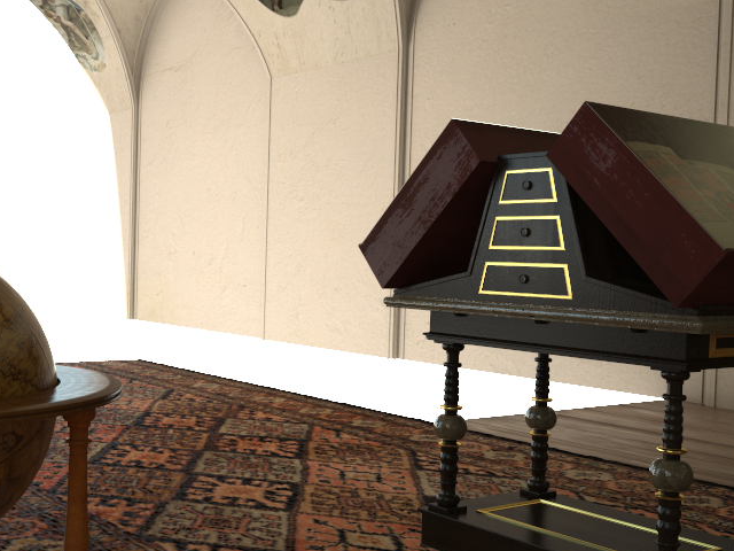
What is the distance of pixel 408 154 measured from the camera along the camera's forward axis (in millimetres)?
13823

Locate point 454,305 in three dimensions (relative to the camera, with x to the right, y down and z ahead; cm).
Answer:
(38, 13, 444)

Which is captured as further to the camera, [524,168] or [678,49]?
[678,49]

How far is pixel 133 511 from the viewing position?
5.15 m

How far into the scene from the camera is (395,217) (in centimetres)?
465

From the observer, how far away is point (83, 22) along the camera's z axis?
19504 mm

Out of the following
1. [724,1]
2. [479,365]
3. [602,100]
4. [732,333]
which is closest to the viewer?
[732,333]

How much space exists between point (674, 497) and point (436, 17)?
1051 cm

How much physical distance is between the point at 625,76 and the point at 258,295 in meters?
7.44

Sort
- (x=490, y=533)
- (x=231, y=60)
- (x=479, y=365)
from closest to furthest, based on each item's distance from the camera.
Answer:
(x=490, y=533), (x=479, y=365), (x=231, y=60)

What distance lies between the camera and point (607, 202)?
3.77 meters

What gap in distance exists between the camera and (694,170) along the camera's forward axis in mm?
3851

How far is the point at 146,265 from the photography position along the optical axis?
1959 cm

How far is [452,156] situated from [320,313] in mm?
10876

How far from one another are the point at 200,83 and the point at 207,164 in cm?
150

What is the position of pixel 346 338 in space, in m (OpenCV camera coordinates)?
(-0.29, 0.90, 14.67)

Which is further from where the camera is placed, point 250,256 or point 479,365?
point 250,256

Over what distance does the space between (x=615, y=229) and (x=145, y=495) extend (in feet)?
10.1

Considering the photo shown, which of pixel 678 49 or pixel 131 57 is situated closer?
pixel 678 49

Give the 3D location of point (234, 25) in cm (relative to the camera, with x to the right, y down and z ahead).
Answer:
(-225, -424, 1723)

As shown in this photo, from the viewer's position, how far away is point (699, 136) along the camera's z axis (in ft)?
13.7

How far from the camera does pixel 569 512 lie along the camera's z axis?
15.9 feet

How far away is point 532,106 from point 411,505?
299 inches
